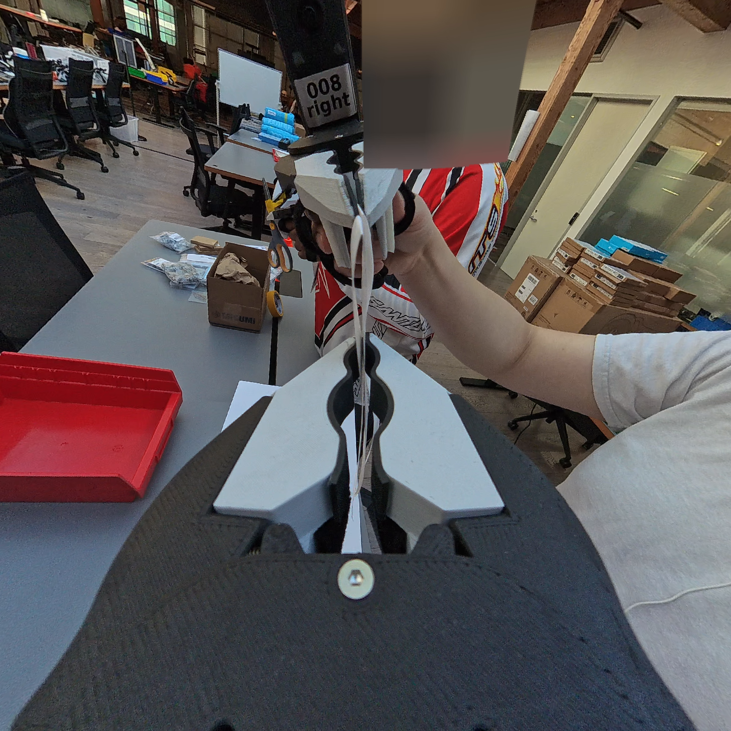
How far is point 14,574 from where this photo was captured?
38.7 centimetres

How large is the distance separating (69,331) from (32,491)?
22.90 inches

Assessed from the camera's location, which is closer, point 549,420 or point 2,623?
point 2,623

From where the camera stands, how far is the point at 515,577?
5.3 cm

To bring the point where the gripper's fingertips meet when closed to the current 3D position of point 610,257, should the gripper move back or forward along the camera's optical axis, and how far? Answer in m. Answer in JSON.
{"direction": "forward", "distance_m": 1.390}

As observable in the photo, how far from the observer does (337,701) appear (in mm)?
39

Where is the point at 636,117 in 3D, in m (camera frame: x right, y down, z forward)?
(3.136, -2.868, 3.546)

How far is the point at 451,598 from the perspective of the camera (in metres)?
0.048

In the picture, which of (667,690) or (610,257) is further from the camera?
(610,257)

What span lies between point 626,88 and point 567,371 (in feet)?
17.937

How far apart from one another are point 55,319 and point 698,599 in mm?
1275

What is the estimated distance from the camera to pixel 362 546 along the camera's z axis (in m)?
0.530

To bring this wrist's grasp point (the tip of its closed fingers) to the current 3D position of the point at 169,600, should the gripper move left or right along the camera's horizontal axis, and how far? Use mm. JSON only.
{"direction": "left", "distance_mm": 30}

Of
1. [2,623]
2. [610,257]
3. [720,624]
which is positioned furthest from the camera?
[610,257]

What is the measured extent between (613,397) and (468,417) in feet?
1.212

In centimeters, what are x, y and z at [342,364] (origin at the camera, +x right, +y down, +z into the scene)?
(-0.9, 0.0, 11.2)

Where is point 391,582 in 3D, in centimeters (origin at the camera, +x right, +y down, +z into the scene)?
(0.4, 3.5, 5.0)

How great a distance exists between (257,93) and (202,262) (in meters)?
5.222

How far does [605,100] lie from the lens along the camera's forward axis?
12.923ft

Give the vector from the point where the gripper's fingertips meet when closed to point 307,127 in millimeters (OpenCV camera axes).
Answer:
(-43, -165, 79)

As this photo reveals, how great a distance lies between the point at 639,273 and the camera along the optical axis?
1.561 m

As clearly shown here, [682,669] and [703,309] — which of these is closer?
[682,669]

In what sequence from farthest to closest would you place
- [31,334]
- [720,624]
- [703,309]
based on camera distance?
1. [703,309]
2. [31,334]
3. [720,624]

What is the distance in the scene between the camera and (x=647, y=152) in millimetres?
3433

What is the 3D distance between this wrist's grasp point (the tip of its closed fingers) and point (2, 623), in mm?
560

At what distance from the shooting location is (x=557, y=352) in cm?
36.8

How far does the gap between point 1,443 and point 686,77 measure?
218.37 inches
